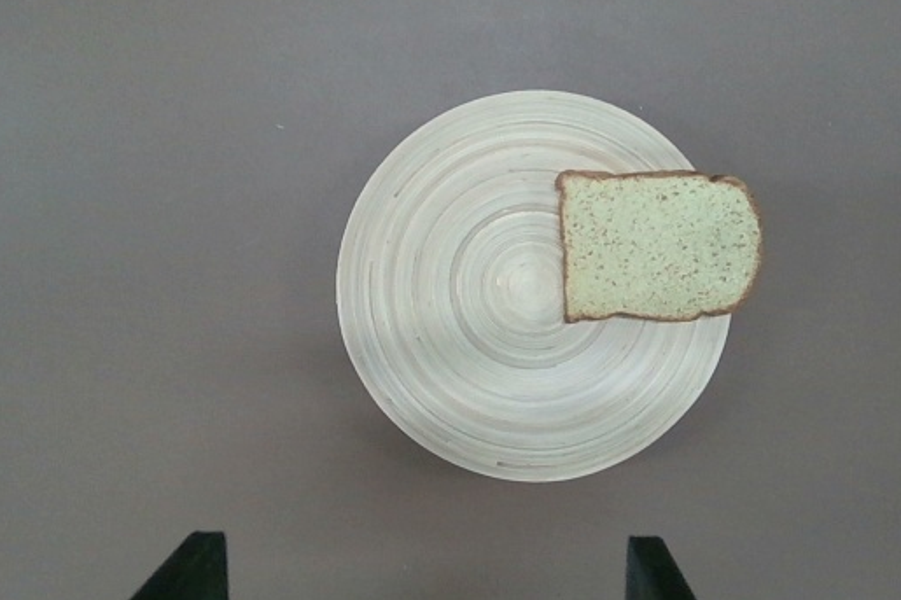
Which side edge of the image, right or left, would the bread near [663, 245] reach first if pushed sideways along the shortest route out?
right
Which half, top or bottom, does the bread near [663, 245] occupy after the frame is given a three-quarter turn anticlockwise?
bottom
